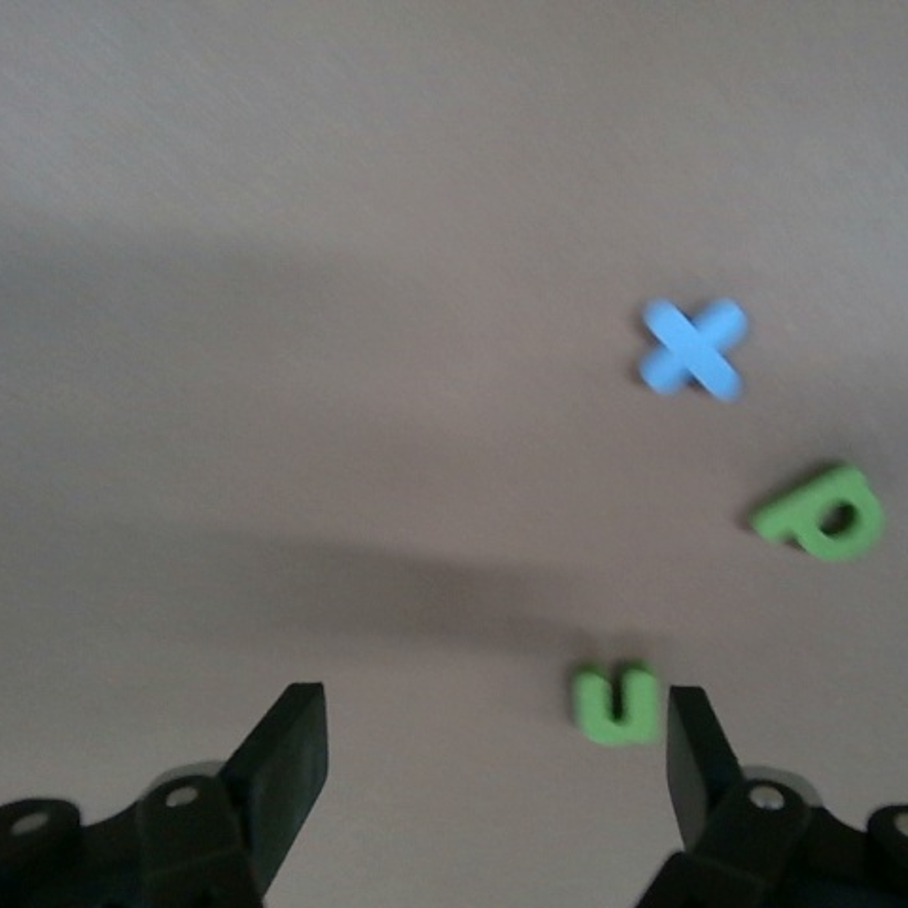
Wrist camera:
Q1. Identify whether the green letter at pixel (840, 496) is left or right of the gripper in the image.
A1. Right

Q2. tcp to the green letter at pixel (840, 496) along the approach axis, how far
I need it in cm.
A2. Roughly 4 cm

